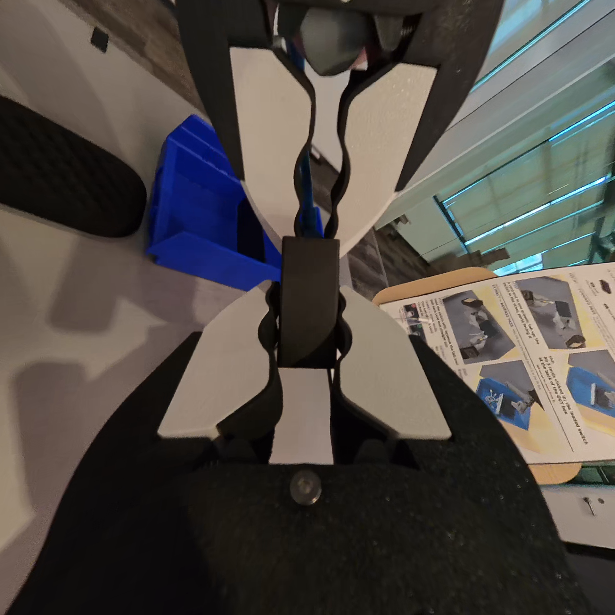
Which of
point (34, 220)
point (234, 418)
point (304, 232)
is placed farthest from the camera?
point (34, 220)

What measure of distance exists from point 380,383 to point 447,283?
0.49 metres

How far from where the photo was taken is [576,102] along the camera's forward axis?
8.251ft

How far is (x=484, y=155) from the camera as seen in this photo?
295.0cm

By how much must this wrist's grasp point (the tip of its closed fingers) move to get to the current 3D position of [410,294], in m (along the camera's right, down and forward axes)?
(0.203, -0.015, 0.363)

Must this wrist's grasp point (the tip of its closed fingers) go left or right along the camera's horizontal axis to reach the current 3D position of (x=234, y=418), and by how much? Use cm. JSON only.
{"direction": "left", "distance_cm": 1.8}

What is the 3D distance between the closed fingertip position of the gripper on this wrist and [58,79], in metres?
0.49

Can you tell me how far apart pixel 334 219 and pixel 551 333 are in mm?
476

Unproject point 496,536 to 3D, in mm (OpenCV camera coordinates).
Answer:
(32, 38, 43)

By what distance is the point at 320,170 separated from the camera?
2975 millimetres

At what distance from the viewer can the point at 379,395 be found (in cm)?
7.1

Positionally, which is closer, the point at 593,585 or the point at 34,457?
the point at 34,457

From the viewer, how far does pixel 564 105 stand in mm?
2553

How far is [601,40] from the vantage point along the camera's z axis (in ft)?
7.19

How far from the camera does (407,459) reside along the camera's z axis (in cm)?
6.0

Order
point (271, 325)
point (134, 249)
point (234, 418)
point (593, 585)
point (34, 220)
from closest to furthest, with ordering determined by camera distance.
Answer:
point (234, 418) → point (271, 325) → point (34, 220) → point (134, 249) → point (593, 585)

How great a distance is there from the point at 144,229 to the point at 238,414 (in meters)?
0.39

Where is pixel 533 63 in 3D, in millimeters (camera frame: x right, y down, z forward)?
(2169, -2341, 2476)

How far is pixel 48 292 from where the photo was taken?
10.42 inches

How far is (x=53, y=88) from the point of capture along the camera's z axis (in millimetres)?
340

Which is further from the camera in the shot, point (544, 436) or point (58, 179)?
point (544, 436)

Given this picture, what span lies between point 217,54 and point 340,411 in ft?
0.37

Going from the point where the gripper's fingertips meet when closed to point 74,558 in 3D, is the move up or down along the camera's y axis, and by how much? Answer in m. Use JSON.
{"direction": "down", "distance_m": 0.052}

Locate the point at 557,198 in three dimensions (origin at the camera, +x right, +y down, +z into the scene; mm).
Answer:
(4183, -1825, 4317)

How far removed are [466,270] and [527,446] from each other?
0.29 m

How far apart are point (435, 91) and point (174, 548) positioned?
5.37 inches

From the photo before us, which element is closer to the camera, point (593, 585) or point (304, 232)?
point (304, 232)
